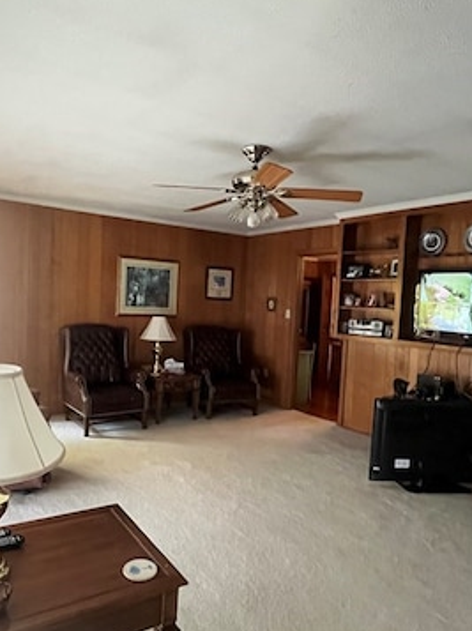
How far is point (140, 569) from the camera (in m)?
1.510
